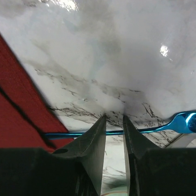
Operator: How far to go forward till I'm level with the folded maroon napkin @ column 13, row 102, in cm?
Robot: 1.0 cm
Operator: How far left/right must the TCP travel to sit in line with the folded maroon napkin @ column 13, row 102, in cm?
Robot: 9.1 cm left
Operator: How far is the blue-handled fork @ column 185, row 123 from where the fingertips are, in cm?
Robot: 6.3 cm
